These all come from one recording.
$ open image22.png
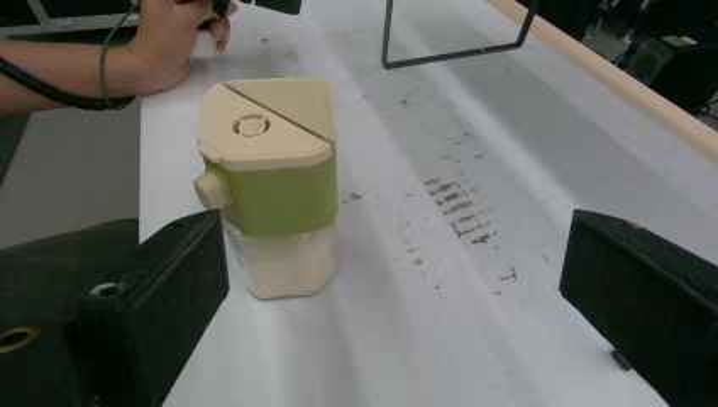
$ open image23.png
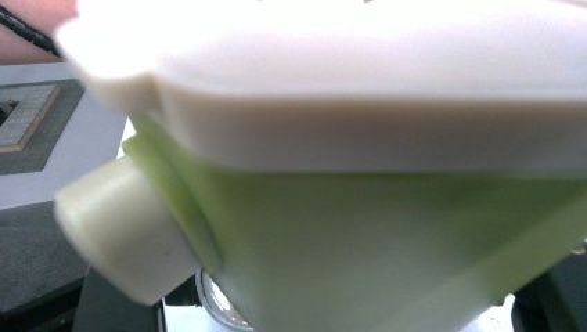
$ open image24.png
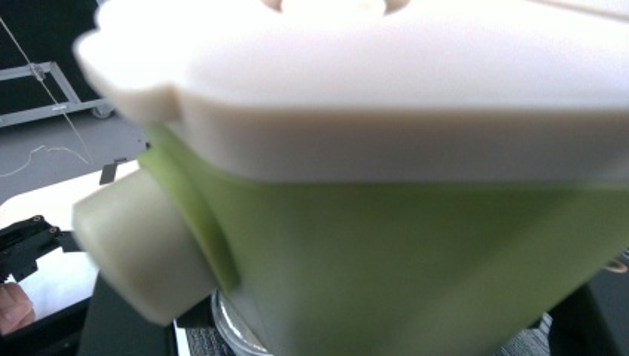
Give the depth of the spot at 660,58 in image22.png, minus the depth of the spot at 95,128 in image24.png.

-32.8 cm

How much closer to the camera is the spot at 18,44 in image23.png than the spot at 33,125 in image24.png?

142.0 cm

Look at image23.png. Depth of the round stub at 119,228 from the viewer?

~2.8 cm

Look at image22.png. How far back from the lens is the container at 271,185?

~16.0 cm

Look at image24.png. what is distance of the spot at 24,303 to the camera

~29.0 cm

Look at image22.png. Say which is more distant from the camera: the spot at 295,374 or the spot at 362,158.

the spot at 362,158

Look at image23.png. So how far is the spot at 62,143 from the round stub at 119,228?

~142.8 cm

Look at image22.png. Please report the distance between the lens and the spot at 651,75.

~133.0 cm

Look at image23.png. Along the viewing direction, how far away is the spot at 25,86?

~134.7 cm

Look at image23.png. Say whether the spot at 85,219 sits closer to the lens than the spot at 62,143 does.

yes

